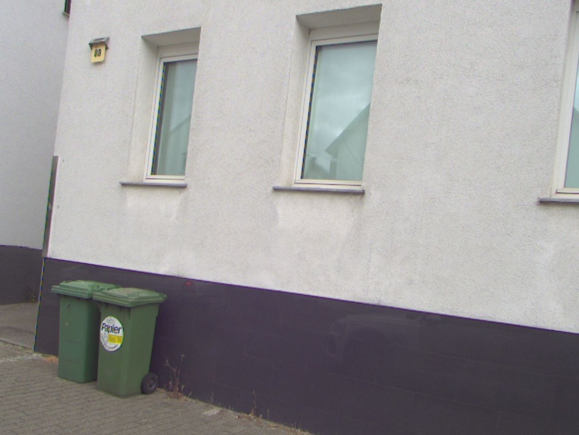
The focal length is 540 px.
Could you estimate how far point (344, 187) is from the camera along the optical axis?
4802 mm

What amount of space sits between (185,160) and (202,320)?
171cm

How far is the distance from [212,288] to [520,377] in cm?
264

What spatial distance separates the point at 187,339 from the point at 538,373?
9.77ft

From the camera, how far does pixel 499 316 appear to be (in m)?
3.86

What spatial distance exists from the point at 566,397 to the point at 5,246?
834 cm

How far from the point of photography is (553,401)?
11.8ft

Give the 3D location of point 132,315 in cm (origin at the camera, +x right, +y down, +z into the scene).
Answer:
(-138, 83, 469)

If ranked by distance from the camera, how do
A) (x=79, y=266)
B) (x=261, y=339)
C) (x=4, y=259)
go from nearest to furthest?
(x=261, y=339), (x=79, y=266), (x=4, y=259)

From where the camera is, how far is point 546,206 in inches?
151

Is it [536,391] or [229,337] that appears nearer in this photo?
[536,391]

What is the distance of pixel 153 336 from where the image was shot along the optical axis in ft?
16.3

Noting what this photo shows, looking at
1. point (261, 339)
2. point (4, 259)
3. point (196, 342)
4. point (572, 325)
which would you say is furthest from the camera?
point (4, 259)

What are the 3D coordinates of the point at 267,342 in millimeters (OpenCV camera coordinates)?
(-195, 1037, 4606)

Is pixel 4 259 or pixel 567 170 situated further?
pixel 4 259

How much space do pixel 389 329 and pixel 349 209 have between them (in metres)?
0.99

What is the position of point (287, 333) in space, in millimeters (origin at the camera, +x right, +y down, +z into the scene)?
(-19, 943, 4549)

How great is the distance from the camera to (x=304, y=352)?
174 inches

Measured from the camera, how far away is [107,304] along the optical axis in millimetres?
4788

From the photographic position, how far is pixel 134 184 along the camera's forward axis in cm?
571

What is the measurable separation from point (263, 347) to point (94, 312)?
1688 mm

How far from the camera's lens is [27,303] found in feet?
29.8

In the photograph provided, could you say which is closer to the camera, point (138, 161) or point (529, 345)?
point (529, 345)
